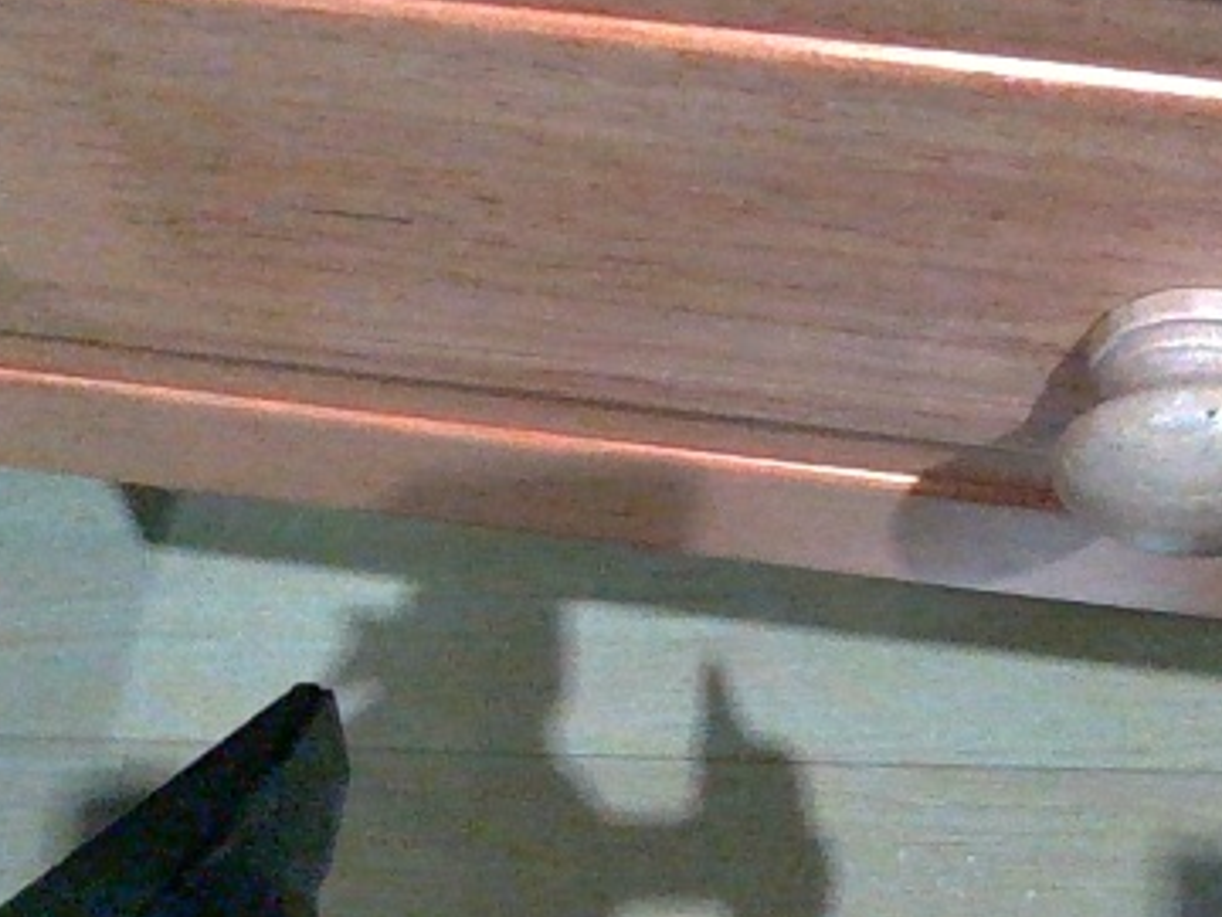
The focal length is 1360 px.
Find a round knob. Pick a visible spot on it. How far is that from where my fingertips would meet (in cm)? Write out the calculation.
Where the fingertips would meet: pixel (878, 746), depth ≈ 10.2 cm
Round knob: pixel (1193, 460), depth ≈ 11.8 cm
Forward = object depth - fingertip depth = 11.8 - 10.2 = 1.6 cm
Right of the fingertips ≈ 2.9 cm
Down from the fingertips ≈ -2.1 cm
Total distance = √(forward² + right² + down²) = √(1.6² + 2.9² + (-2.1)²) = 3.9 cm
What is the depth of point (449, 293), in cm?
13.9
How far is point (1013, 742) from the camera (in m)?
0.442
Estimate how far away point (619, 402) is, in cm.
15.4
